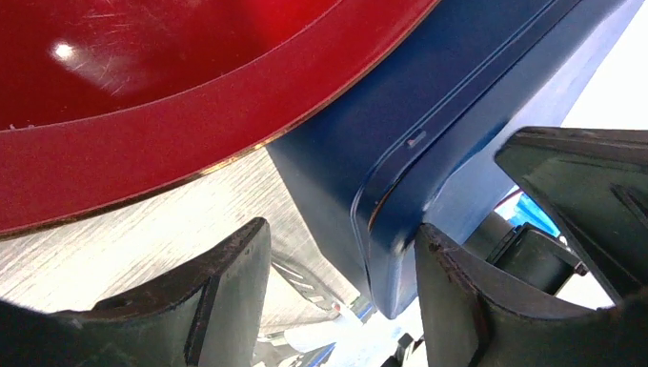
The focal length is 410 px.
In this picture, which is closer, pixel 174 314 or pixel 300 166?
pixel 174 314

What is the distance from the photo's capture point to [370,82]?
0.143 metres

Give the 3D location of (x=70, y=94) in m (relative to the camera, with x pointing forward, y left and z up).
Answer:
(0.102, 0.062, 0.022)

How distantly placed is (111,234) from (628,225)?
0.547 feet

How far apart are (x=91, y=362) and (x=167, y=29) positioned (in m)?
0.086

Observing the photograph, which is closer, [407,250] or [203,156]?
[203,156]

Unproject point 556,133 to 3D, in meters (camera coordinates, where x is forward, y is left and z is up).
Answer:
(0.129, -0.076, 0.016)

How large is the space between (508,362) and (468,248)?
44.1 cm

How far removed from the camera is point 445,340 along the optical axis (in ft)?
0.298

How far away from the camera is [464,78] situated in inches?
5.44

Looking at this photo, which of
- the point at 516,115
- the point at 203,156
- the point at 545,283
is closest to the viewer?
the point at 203,156

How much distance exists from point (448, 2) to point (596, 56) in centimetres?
7.7

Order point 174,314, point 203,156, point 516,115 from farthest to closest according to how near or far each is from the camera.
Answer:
point 516,115
point 203,156
point 174,314

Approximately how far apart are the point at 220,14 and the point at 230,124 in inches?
1.22

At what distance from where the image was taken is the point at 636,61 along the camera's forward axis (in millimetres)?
522

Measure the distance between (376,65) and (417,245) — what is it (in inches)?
2.46

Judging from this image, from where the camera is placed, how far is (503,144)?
135mm

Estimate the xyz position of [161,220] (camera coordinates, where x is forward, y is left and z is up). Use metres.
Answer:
(0.157, 0.060, -0.014)

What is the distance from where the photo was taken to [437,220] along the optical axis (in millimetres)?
152

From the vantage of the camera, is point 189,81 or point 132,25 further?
point 189,81

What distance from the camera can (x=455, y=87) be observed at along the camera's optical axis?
0.450 ft

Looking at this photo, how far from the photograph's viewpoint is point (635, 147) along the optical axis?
11.5cm

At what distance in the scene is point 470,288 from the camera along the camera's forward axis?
80mm
